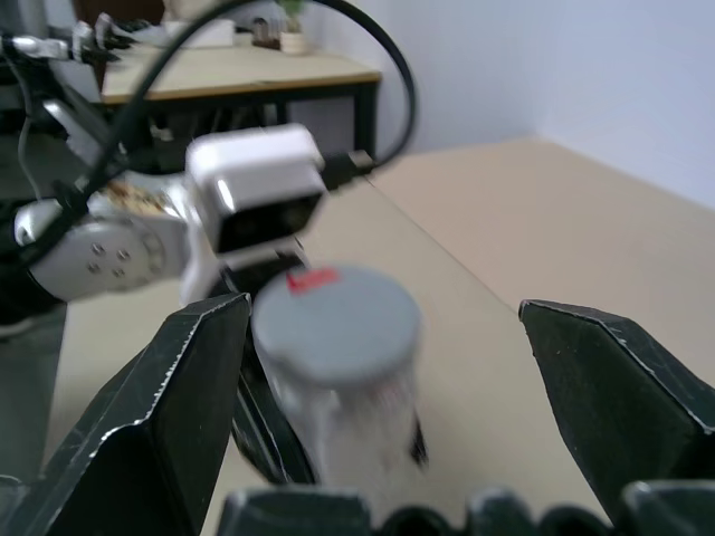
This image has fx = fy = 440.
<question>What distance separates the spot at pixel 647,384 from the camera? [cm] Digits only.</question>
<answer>6.4</answer>
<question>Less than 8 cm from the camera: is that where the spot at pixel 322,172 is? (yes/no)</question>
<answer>No</answer>
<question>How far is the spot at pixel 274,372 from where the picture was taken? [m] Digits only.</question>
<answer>0.138</answer>
